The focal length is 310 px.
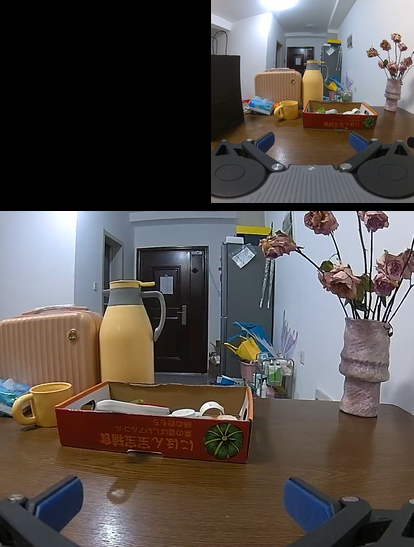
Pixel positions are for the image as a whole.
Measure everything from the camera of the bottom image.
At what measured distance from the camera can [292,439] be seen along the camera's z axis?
556 millimetres

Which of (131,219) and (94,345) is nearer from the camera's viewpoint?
(94,345)

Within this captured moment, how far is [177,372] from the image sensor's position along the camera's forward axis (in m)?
4.946

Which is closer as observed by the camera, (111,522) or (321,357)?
(111,522)

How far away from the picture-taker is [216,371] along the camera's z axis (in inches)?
159.67

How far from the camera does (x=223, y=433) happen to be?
448mm

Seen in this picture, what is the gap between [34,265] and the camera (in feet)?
8.769

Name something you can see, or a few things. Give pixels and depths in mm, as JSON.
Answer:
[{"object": "box", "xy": [154, 435], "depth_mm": 461}]

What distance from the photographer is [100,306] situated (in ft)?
11.453

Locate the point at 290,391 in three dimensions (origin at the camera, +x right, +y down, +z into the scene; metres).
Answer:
(0.636, 0.084, 2.287)

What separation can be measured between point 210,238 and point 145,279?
1.237 meters

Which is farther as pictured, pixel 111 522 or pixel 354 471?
pixel 354 471

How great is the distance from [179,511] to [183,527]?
31 millimetres

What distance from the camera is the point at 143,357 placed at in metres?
0.747

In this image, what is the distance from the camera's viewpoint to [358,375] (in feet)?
2.237

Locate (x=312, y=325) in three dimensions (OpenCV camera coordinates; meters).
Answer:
(0.661, -0.341, 1.838)

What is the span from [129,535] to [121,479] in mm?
123

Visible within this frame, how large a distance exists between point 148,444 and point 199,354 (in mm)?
4469
